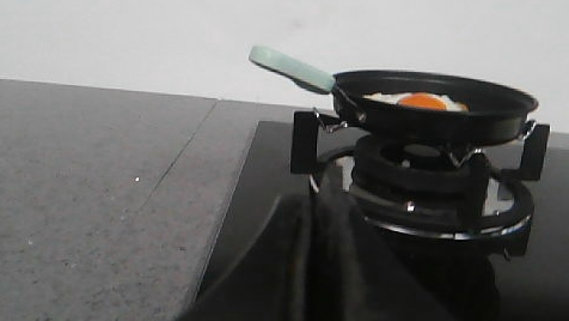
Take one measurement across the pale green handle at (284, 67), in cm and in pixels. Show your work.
Physical size: about 6.5 cm
Edges: (249, 52), (333, 88)
Apparent size = sqrt((333 - 249)^2 + (88 - 52)^2) = 91 px
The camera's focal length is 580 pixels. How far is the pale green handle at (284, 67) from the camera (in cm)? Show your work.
Distance = focal length * physical size / apparent size = 580 * 6.5 / 91 = 41.4 cm
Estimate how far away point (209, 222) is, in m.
0.409
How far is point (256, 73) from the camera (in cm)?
74.0
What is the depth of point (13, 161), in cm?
48.3
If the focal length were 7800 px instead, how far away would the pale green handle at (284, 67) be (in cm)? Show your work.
Distance = focal length * physical size / apparent size = 7800 * 6.5 / 91 = 557.1 cm
